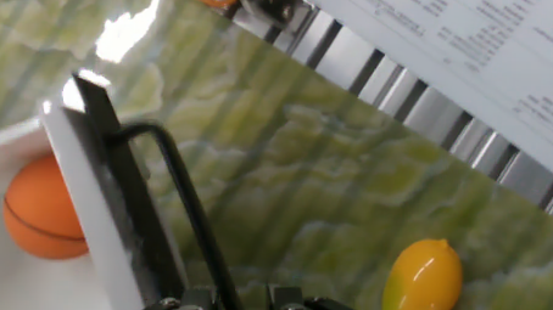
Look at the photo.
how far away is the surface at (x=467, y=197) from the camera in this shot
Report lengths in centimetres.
41.1 cm

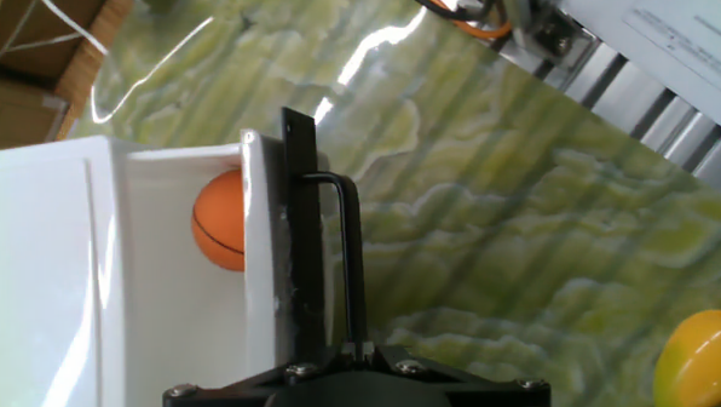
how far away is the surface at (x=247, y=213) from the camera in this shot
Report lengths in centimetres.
26.0 cm

